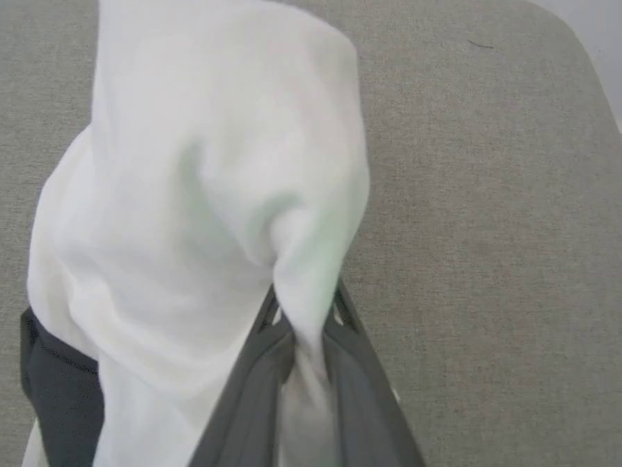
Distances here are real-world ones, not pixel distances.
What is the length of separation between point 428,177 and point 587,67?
0.671ft

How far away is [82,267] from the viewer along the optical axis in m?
0.118

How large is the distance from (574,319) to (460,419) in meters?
0.094

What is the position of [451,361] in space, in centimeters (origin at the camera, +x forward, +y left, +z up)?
(17.7, -7.3, -6.7)

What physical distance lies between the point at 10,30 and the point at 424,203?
32.1 cm

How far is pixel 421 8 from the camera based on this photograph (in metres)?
0.284

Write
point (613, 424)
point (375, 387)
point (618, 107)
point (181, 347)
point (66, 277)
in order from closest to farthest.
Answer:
point (375, 387)
point (181, 347)
point (66, 277)
point (613, 424)
point (618, 107)

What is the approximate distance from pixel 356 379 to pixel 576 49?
367mm

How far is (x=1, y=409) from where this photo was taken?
154 mm

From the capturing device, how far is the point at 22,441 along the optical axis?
151 mm

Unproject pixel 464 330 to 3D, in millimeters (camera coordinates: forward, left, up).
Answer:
(183, -82, -52)

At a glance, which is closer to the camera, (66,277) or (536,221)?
(66,277)

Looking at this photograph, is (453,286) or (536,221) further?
(536,221)

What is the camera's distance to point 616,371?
0.615 ft

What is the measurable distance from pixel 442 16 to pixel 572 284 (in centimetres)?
23.2

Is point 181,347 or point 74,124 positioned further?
point 74,124

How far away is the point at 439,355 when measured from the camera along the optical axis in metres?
0.177

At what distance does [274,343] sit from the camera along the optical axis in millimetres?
74

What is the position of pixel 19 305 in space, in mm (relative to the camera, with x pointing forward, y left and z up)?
(168, 148, -37)

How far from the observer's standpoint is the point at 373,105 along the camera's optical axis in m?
0.232

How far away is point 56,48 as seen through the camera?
0.767 ft

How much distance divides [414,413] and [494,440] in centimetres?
4.3

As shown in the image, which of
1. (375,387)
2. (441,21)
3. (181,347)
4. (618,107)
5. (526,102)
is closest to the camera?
(375,387)
